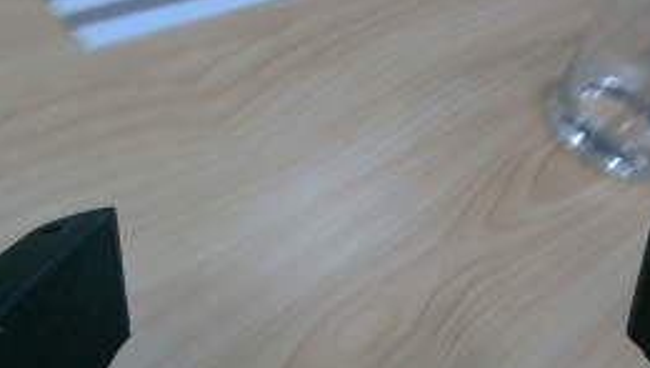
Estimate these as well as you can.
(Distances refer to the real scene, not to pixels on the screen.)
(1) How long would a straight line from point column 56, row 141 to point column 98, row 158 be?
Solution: 16 mm
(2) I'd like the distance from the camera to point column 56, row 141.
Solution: 187 mm
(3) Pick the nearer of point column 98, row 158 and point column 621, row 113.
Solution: point column 98, row 158
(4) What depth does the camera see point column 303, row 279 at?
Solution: 170 mm
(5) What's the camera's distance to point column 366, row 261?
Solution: 180 mm
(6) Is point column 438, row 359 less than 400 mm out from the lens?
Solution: yes
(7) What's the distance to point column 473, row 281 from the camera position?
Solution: 182 mm
